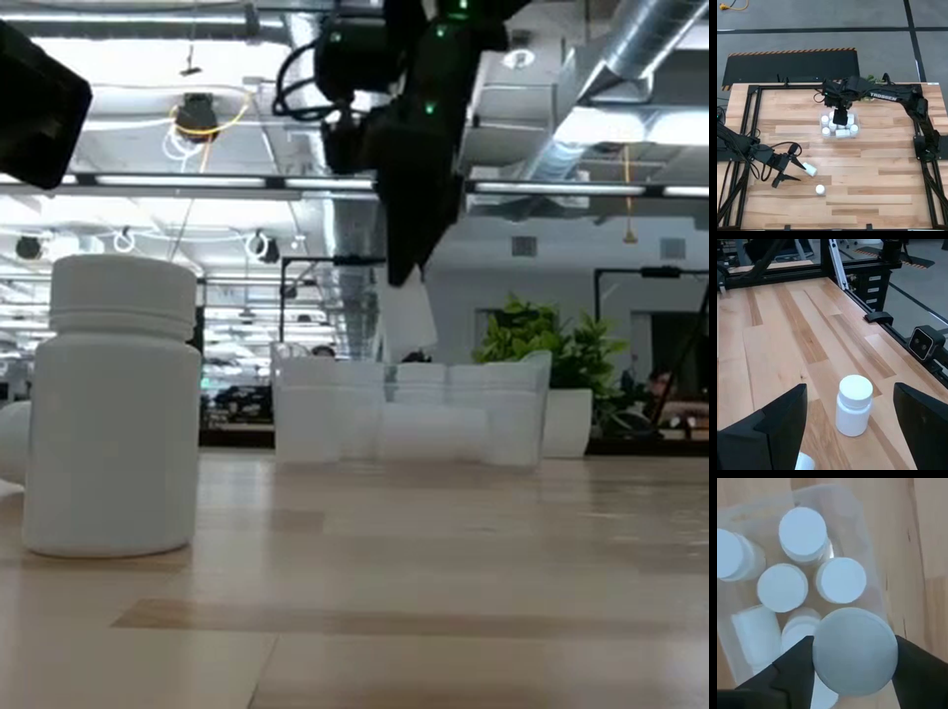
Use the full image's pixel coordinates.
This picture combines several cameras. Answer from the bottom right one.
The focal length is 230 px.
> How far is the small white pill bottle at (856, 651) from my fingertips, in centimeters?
1.8 cm.
